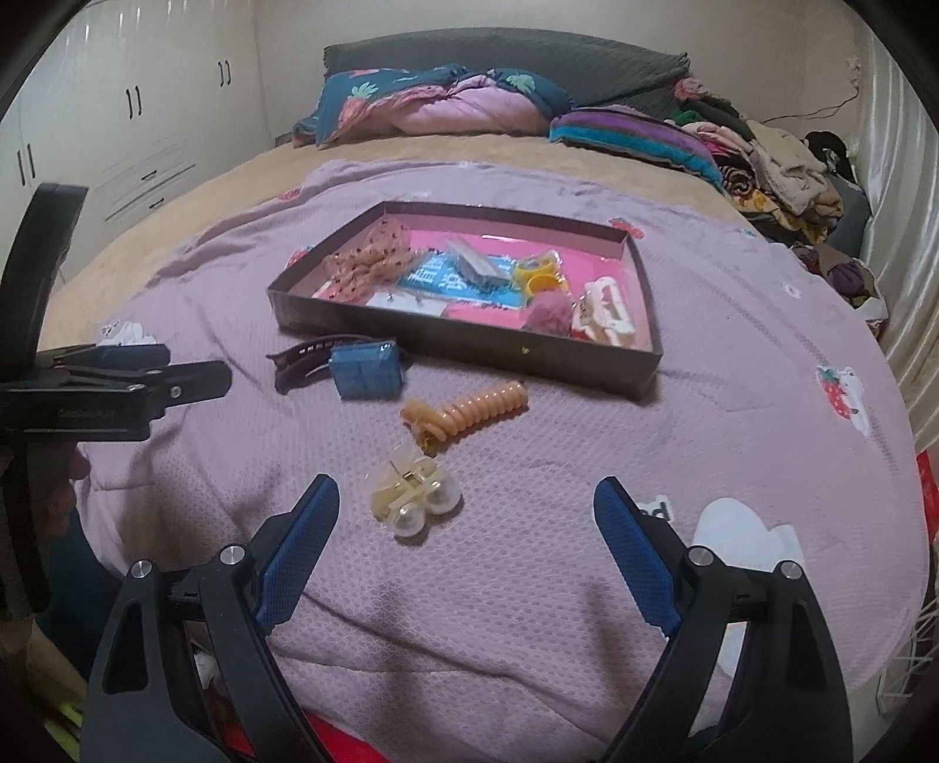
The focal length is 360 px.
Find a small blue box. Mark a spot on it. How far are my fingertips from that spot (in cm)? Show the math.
Where the fingertips would meet: at (469, 485), depth ≈ 12.9 cm
Small blue box: at (367, 372), depth ≈ 21.9 cm
Ahead = object depth − fingertip depth = 21.9 − 12.9 = 9.0 cm
Right of the fingertips ≈ -6.3 cm
Down from the fingertips ≈ -4.5 cm
Straight-line distance = √(ahead² + right² + down²) = √(9.0² + (-6.3)² + (-4.5)²) = 11.9 cm
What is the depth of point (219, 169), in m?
1.761
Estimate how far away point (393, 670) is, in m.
0.134
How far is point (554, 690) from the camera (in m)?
0.118
